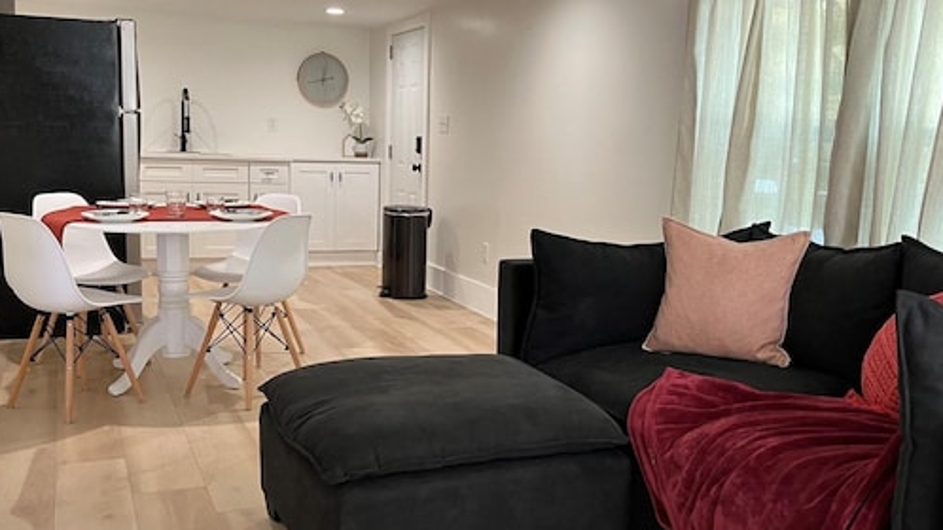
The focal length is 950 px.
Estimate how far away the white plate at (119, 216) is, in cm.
404.7
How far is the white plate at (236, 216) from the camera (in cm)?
429.5
